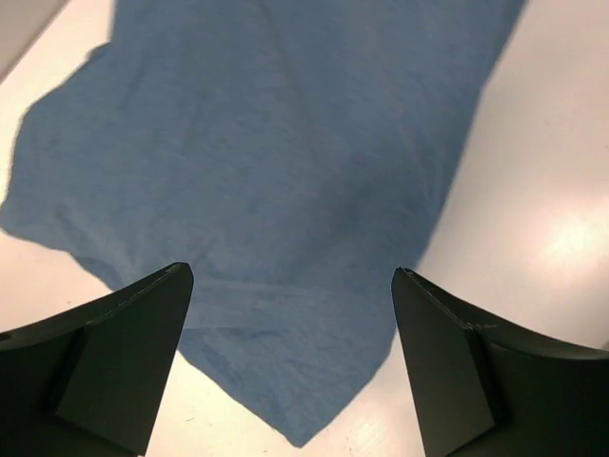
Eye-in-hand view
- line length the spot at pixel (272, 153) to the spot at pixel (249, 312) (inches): 5.8
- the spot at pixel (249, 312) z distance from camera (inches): 13.8
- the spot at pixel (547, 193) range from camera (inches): 15.0
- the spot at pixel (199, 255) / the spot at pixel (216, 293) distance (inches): 1.6
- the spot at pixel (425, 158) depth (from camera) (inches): 12.6
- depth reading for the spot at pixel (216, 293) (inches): 13.4
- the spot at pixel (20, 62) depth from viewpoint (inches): 17.6
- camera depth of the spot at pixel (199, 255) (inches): 12.9
